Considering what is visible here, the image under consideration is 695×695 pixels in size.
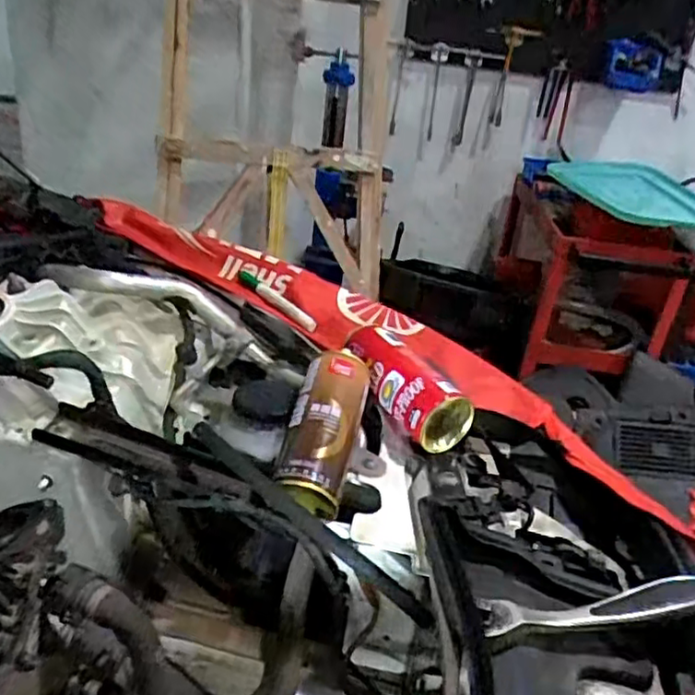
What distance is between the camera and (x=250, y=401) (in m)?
0.669

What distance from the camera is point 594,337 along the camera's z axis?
82.11 inches

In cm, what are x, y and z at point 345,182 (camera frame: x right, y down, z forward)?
(-0.7, -51.5, 204.8)

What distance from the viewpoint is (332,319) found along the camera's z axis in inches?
34.35

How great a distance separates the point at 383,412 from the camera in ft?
2.257

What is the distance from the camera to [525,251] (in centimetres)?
243.1

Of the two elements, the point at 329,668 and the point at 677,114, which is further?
the point at 677,114

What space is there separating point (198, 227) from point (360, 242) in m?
0.550

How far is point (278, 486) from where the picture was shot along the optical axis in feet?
1.799

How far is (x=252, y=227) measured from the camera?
2.174 meters

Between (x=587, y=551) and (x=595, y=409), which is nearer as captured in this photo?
(x=587, y=551)

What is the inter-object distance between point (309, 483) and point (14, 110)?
2140 mm

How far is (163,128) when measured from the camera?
1.717 m

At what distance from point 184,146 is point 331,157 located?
42.0 centimetres

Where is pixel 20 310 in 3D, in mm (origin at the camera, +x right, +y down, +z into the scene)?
(-328, -37, 658)

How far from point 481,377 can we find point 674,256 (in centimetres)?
135.6

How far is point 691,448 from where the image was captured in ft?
6.064

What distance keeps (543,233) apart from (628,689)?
1913 millimetres

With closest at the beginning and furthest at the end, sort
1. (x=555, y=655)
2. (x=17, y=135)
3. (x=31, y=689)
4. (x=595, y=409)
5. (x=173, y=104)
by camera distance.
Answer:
(x=555, y=655), (x=31, y=689), (x=173, y=104), (x=595, y=409), (x=17, y=135)

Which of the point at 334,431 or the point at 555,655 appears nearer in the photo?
the point at 555,655

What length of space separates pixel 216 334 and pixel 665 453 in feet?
4.910

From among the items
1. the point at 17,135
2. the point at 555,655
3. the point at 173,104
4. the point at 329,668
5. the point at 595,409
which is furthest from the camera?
the point at 17,135

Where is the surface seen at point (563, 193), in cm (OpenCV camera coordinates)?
(66.0, -47.1, 199.8)
